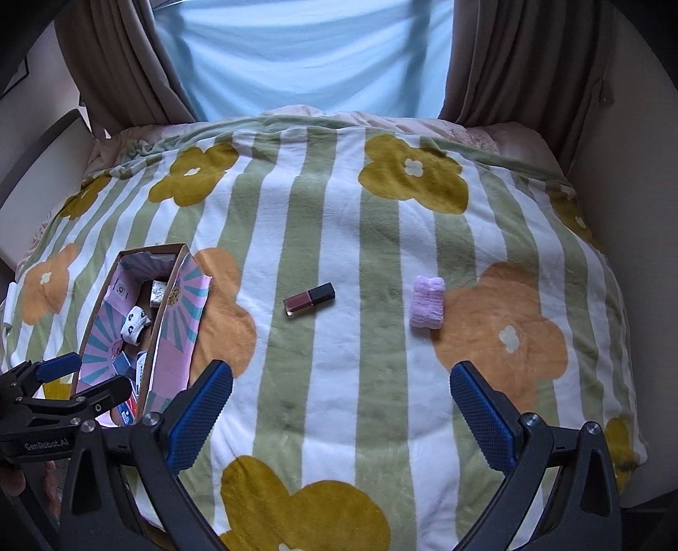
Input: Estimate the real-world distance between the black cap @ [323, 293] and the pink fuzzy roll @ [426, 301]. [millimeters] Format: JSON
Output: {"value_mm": 162}
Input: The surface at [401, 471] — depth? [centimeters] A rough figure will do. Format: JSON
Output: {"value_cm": 27}
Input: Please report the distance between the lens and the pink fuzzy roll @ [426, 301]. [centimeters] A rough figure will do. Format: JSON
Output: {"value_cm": 38}
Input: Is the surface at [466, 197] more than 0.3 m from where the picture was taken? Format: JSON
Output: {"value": true}
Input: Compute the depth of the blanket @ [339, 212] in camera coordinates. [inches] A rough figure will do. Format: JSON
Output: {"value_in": 18}
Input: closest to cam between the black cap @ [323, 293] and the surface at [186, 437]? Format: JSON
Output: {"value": "surface at [186, 437]"}
